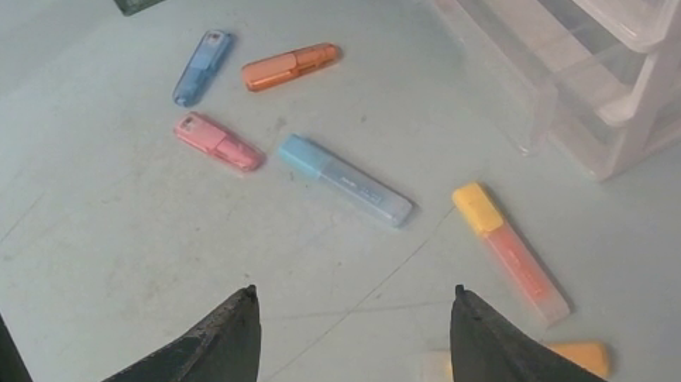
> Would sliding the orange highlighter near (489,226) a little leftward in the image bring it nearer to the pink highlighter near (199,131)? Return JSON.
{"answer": "yes"}
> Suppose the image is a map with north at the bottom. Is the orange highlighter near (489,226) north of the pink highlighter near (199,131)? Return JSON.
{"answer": "yes"}
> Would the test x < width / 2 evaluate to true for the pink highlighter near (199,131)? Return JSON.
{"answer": "yes"}
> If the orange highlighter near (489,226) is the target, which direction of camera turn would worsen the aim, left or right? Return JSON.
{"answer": "left"}
